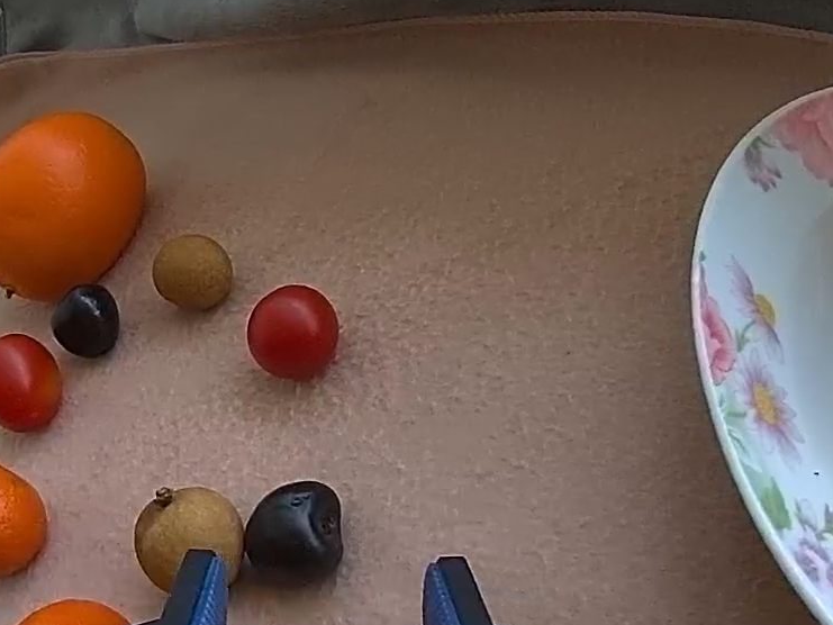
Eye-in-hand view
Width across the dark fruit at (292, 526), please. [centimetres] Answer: 2.2cm
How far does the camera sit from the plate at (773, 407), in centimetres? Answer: 11.6cm
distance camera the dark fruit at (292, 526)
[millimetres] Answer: 152mm
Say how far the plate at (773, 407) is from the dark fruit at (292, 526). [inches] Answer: 4.2in
